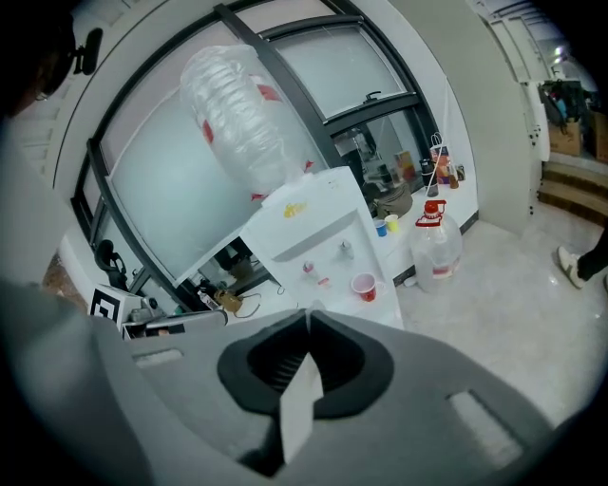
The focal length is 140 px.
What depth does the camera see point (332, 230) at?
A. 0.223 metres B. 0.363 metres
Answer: B
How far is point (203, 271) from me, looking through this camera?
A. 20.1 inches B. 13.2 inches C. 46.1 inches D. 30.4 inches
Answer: C
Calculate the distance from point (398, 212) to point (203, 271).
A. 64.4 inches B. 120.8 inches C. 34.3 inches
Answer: A
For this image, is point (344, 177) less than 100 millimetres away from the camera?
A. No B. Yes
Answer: A
